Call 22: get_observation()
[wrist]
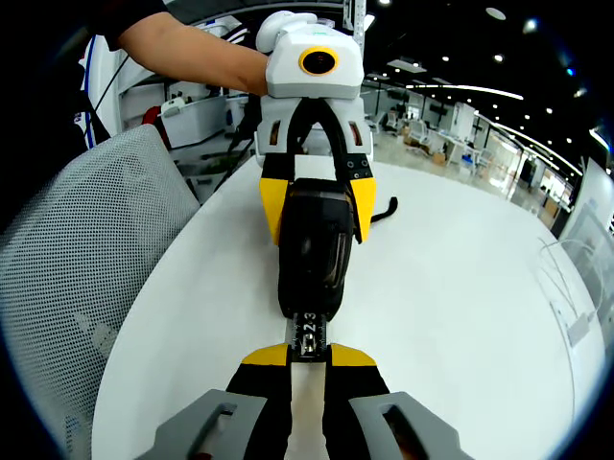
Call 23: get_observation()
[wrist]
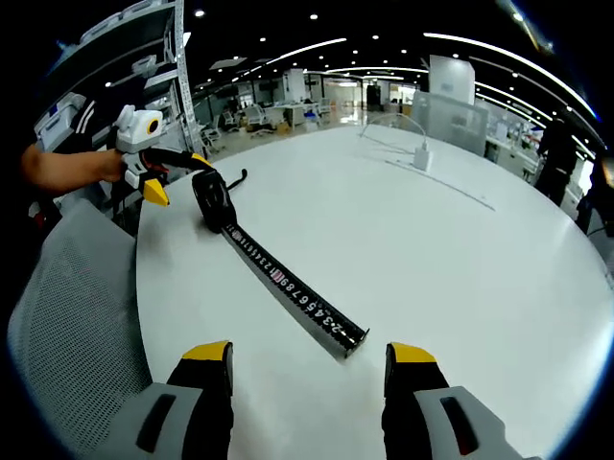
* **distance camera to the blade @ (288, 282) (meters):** 0.201
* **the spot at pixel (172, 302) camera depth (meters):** 0.193
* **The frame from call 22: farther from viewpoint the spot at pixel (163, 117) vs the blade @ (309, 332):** spot at pixel (163, 117)
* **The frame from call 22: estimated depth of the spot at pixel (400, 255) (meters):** 0.209
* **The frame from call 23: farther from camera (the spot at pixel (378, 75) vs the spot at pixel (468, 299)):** spot at pixel (378, 75)
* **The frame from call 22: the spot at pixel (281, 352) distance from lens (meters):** 0.091
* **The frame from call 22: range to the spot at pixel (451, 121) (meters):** 3.595
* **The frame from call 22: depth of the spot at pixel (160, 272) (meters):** 0.172
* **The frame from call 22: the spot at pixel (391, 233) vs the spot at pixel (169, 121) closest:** spot at pixel (391, 233)
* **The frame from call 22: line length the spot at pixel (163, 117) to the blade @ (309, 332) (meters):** 1.399
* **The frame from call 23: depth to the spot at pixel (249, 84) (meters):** 4.339
